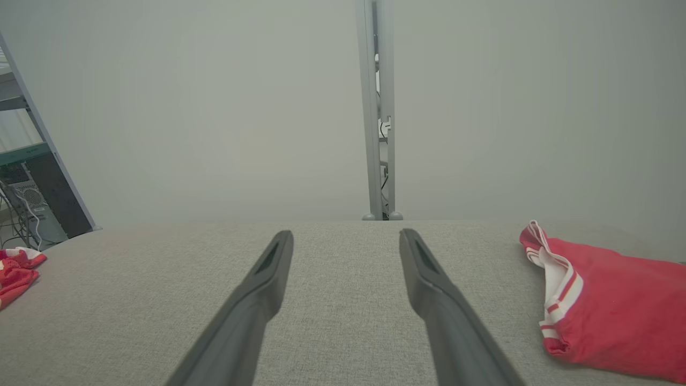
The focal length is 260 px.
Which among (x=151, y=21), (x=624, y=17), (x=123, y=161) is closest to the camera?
(x=624, y=17)

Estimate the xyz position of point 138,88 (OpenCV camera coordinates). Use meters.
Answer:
(-0.535, -0.271, 0.681)

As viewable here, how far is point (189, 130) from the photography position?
0.714m

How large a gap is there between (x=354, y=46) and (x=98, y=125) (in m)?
0.738

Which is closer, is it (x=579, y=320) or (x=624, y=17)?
(x=579, y=320)

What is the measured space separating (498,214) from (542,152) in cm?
18.3

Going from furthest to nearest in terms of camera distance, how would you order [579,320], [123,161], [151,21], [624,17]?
1. [123,161]
2. [151,21]
3. [624,17]
4. [579,320]

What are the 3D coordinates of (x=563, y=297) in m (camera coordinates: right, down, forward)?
(0.182, 0.087, 0.212)

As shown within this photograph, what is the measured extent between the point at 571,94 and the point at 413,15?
385 mm

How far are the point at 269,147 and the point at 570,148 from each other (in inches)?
28.87

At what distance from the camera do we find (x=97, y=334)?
0.836 feet

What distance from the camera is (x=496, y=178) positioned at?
664 mm

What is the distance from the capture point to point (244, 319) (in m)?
0.067

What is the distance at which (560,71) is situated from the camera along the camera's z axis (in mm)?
551

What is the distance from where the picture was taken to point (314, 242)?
0.385 meters

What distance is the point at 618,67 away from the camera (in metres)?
0.524

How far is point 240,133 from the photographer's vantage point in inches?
27.77

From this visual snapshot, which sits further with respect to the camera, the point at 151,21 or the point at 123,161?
the point at 123,161

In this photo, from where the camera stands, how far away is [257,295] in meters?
0.074

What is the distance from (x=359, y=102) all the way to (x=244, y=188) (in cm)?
40.3

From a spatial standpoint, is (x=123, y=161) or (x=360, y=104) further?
(x=123, y=161)

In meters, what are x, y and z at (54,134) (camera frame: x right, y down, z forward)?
(-0.843, -0.169, 0.740)

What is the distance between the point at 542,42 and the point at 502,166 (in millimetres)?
277
